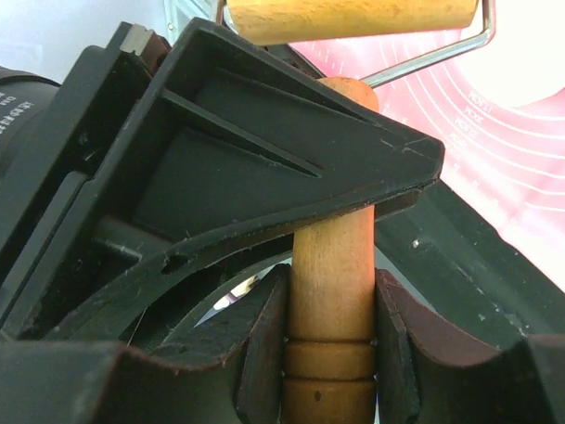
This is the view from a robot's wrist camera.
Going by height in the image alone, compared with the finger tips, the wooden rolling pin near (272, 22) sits higher.
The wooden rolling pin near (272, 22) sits 4.8 inches from the camera.
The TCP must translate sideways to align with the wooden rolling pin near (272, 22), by 0.7 inches left.
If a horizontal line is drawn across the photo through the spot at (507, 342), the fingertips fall above it.
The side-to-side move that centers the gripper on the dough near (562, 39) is 4.8 inches right.
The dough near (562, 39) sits 8.3 inches from the camera.
